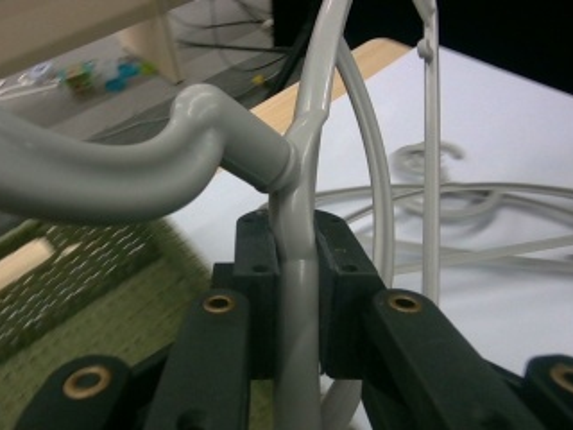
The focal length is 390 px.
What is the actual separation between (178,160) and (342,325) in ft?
0.16

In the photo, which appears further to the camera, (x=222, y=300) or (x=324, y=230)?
(x=324, y=230)

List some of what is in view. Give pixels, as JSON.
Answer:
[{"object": "hanger", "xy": [54, 169]}]

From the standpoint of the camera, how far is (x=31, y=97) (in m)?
1.79

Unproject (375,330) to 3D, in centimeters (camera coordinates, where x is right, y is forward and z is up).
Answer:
(1.6, 7.3, -2.1)

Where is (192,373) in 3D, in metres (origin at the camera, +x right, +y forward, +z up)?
(-0.013, 0.054, -0.023)

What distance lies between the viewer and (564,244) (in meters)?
0.42

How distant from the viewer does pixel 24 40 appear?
1264 millimetres

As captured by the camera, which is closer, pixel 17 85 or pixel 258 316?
pixel 258 316

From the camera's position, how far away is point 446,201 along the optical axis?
463mm

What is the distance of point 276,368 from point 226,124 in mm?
52

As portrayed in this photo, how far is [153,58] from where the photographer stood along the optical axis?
1834 mm

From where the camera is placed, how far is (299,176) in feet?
0.31

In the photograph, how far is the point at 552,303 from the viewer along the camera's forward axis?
0.39 metres

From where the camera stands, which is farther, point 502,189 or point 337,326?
point 502,189

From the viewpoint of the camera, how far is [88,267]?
0.38 metres

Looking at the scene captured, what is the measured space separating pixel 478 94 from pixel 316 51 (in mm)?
546

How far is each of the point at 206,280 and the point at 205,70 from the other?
1.70 meters
